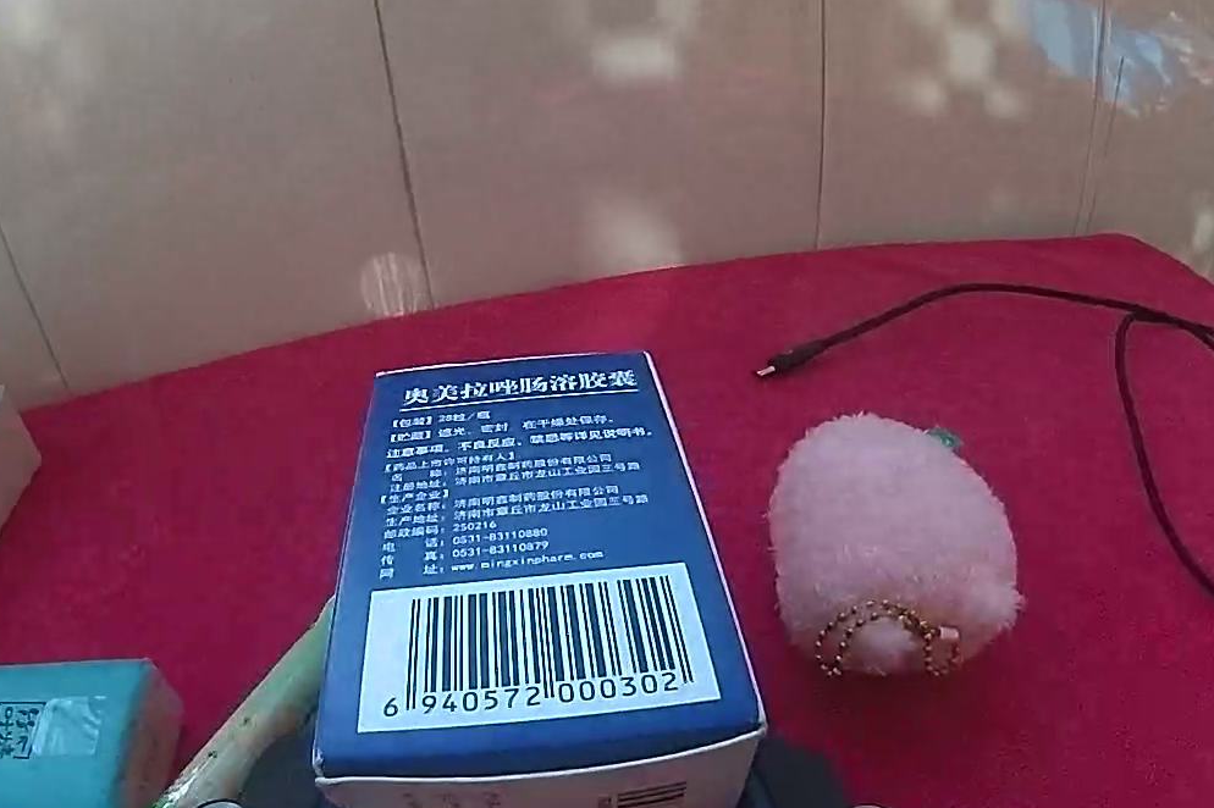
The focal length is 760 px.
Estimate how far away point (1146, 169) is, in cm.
33.5
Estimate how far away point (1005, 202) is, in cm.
34.6
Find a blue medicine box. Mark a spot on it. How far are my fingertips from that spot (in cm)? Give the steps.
Where the fingertips would meet: pixel (546, 710), depth: about 12.9 cm
Blue medicine box: pixel (536, 559), depth: about 10.0 cm
Ahead = object depth - fingertip depth = 10.0 - 12.9 = -2.9 cm
Right of the fingertips: about -0.2 cm
Down from the fingertips: about -2.9 cm
Total distance = sqrt(ahead^2 + right^2 + down^2) = sqrt((-2.9)^2 + (-0.2)^2 + (-2.9)^2) = 4.1 cm
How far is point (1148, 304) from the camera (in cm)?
28.9
